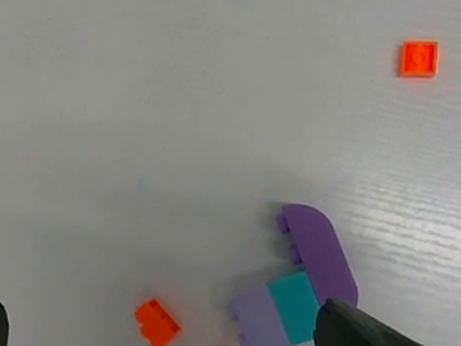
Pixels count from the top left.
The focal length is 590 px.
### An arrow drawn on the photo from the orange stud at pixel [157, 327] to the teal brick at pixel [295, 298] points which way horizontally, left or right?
right

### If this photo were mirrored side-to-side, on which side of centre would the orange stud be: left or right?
right

